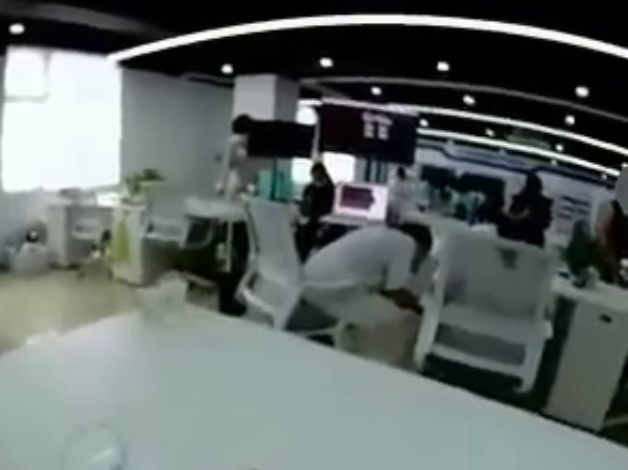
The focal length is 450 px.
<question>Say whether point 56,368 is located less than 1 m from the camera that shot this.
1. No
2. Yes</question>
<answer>2.</answer>
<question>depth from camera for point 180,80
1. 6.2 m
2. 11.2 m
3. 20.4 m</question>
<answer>1.</answer>
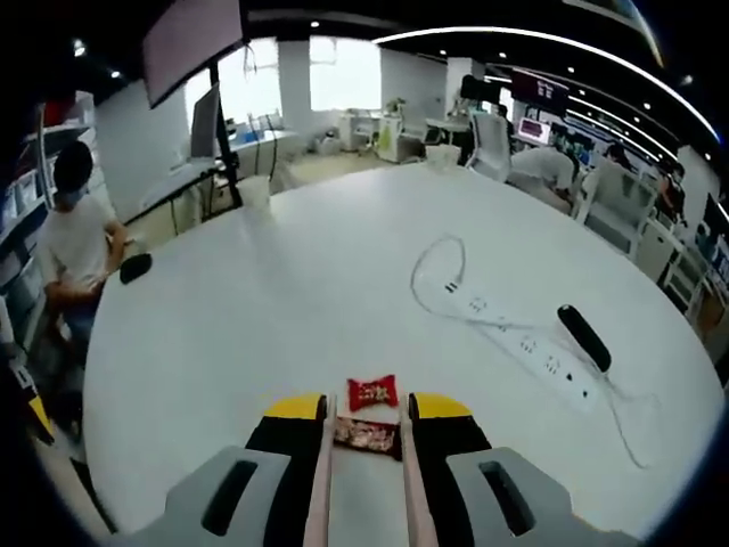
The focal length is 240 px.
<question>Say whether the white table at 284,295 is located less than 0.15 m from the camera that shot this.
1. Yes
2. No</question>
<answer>2.</answer>
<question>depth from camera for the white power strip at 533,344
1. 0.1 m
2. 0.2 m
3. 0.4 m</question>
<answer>2.</answer>
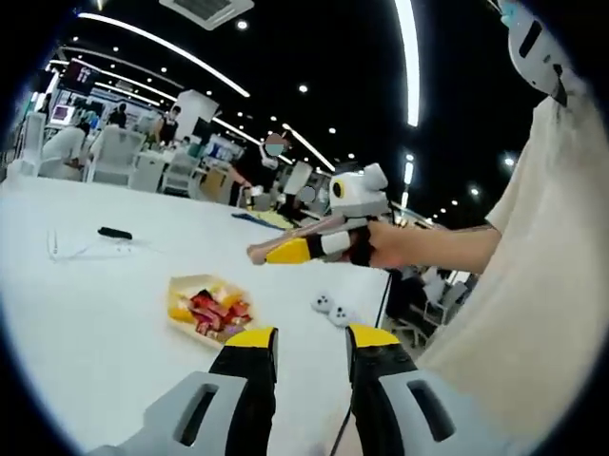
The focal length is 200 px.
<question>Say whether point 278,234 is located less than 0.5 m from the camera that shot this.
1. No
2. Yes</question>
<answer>1.</answer>
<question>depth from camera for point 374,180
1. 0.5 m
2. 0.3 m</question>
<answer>2.</answer>
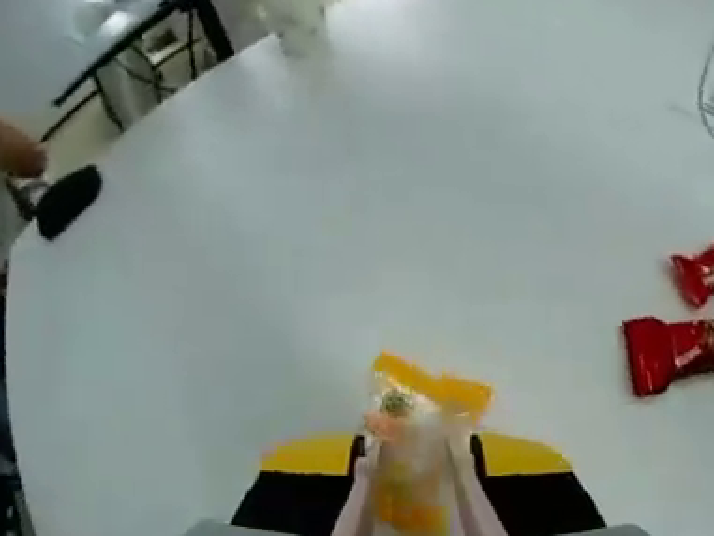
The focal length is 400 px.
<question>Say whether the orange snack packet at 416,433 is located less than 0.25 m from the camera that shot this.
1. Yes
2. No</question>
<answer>1.</answer>
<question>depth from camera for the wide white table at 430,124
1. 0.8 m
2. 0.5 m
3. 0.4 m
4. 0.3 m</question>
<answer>4.</answer>
